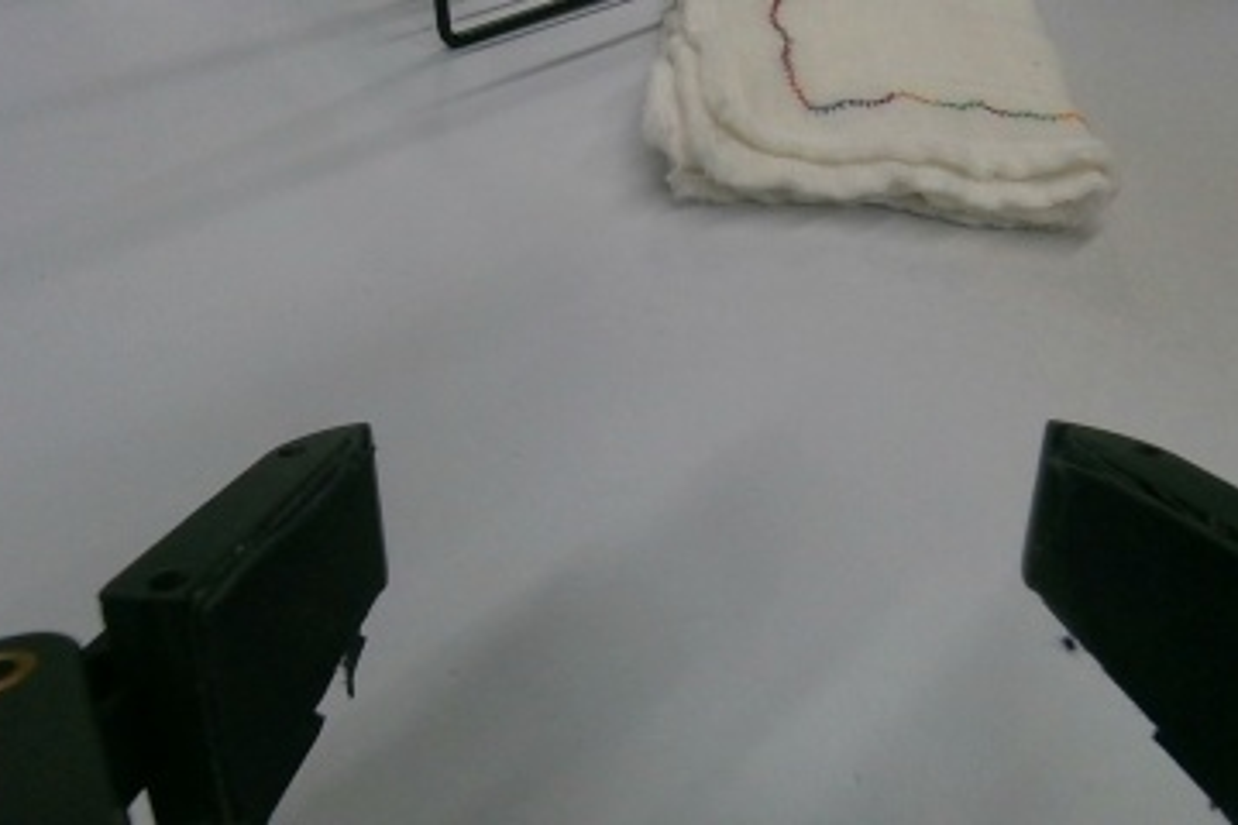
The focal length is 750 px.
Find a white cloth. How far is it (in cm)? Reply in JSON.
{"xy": [833, 101], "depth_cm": 22.2}
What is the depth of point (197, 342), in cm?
16.8
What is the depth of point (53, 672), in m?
0.060
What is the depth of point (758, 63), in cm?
22.9
